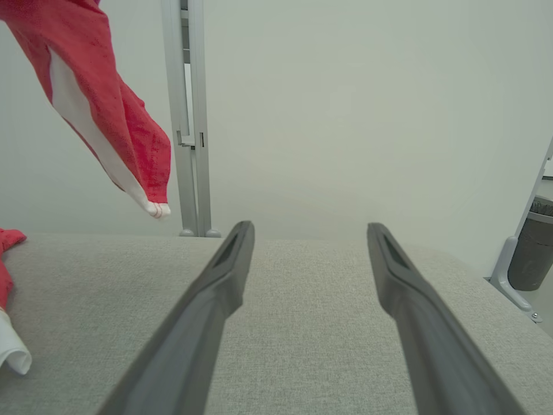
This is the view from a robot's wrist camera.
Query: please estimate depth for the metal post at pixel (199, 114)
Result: 0.690 m.
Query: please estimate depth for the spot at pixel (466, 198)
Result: 0.792 m.
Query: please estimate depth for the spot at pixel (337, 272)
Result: 0.406 m.
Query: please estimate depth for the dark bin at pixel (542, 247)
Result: 0.875 m.
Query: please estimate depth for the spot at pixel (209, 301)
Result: 0.077 m.
